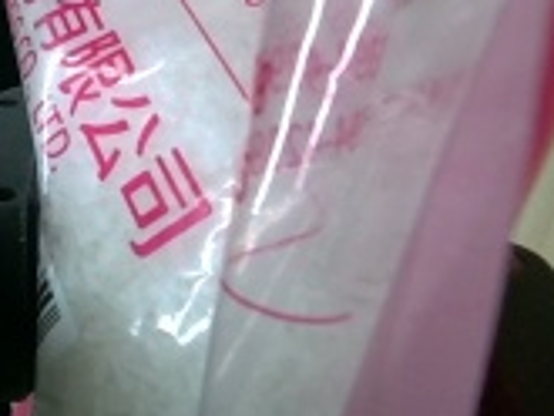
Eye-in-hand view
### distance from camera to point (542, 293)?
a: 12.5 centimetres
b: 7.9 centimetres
b

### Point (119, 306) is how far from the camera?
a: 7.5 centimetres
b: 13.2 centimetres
a

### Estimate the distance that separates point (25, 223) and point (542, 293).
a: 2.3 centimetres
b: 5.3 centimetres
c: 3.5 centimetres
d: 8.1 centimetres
b

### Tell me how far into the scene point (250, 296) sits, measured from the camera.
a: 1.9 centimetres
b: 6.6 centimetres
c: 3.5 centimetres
b

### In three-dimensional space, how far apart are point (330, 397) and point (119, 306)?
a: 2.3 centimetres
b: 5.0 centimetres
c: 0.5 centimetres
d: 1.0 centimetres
a

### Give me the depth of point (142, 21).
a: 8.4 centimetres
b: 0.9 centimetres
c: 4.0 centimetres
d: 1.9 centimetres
a

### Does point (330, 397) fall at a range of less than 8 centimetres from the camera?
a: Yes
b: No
a

